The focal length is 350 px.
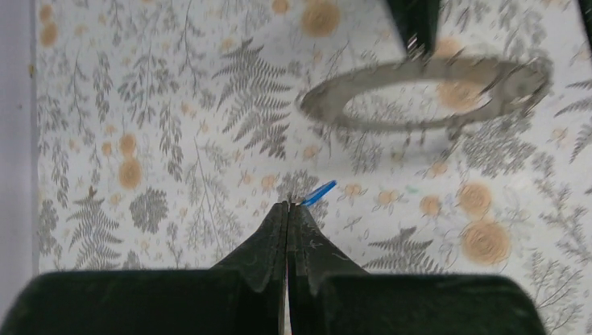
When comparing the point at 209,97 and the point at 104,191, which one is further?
the point at 104,191

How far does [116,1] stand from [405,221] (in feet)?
1.656

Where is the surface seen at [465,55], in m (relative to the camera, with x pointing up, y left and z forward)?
(0.110, -0.167, 0.337)

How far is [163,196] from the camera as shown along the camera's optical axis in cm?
44.1

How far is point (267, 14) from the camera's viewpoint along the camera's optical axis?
0.418 meters

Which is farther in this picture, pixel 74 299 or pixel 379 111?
pixel 379 111

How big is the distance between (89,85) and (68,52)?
0.076 m

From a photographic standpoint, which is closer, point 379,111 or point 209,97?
point 379,111

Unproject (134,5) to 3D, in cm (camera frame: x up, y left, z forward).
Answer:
(23.2, 23.0, 49.4)

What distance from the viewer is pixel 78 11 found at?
53.3 cm

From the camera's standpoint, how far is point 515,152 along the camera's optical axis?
314mm

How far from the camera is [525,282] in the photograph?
300 millimetres

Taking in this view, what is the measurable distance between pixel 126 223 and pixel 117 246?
34mm

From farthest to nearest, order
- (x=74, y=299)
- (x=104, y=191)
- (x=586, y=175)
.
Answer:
(x=104, y=191), (x=586, y=175), (x=74, y=299)

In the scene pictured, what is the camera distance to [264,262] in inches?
3.24

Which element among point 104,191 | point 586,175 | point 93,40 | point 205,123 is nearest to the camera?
point 586,175

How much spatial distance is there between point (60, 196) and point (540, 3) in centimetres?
63.5

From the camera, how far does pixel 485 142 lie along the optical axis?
1.059 feet

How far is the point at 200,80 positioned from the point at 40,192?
1.027ft

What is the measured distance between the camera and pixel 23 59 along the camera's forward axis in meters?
0.565

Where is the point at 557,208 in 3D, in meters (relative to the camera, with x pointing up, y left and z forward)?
(-0.036, -0.229, 0.298)

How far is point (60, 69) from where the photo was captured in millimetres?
534

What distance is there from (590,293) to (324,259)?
1.054 feet
